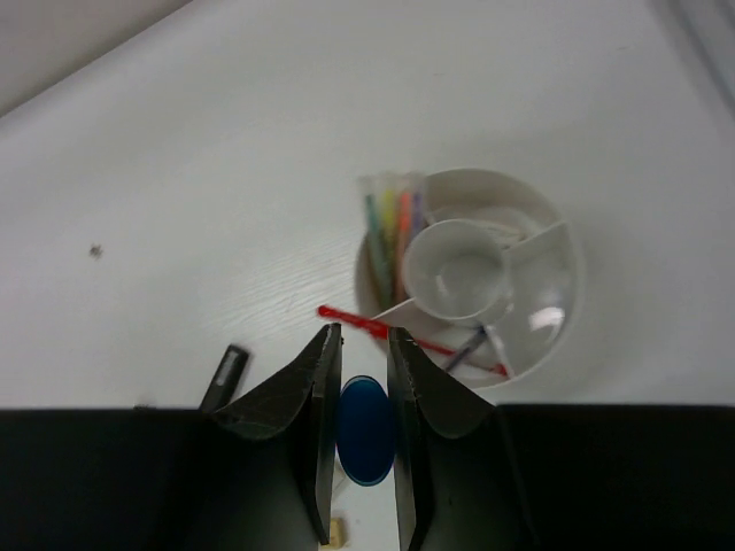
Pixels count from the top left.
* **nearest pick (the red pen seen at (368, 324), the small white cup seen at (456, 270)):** red pen
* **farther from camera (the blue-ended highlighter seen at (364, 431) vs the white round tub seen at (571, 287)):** white round tub
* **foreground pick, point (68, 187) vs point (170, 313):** point (170, 313)
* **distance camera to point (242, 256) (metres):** 0.461
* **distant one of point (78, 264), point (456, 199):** point (78, 264)
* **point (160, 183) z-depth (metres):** 0.514
